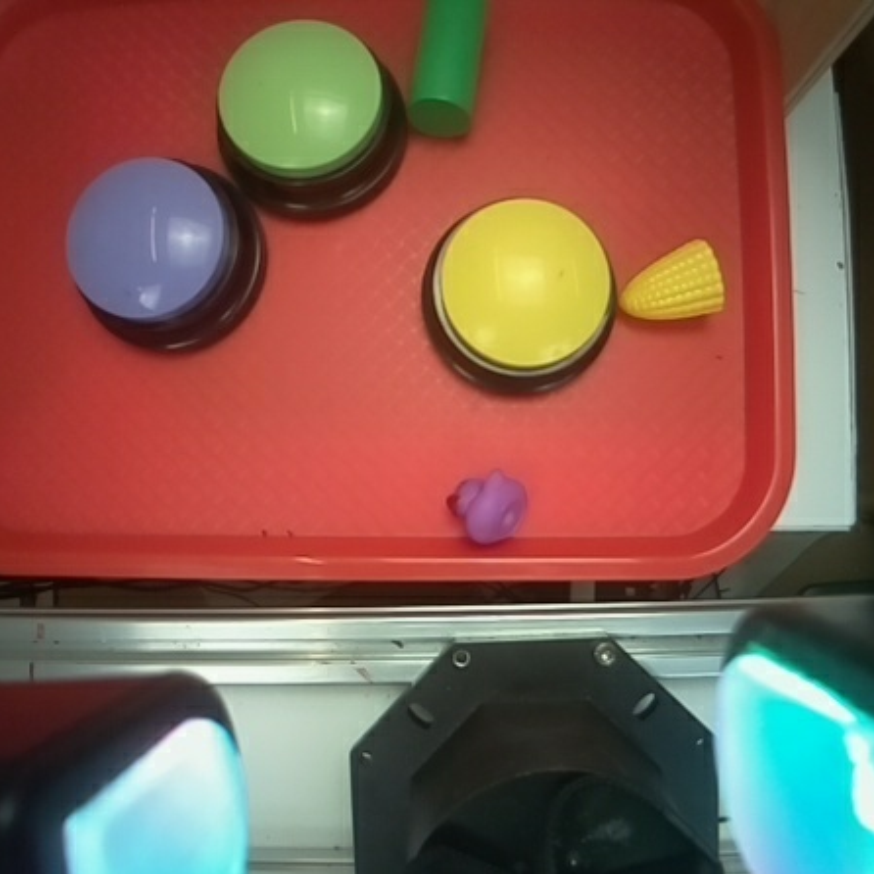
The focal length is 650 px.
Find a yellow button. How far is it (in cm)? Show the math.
Position in the image: (520, 292)
Edges: (467, 219), (581, 351)
Size in pixels = sqrt((581 - 467)**2 + (351 - 219)**2) = 174 px
Actual size ~ 7.5 cm
Depth = focal length * actual size / size in pixels = 650 * 7.5 / 174 = 28.0 cm
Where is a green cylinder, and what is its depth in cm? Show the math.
Position in the image: (447, 67)
Edges: (415, 62), (479, 72)
Size in pixels = sqrt((479 - 415)**2 + (72 - 62)**2) = 65 px
Actual size ~ 3.0 cm
Depth = focal length * actual size / size in pixels = 650 * 3.0 / 65 = 30.0 cm
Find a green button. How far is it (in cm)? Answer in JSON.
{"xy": [302, 102], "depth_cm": 27.5}
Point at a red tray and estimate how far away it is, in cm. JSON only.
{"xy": [341, 473], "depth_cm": 30.3}
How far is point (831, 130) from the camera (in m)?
0.322
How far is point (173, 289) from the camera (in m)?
0.273
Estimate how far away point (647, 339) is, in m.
0.309
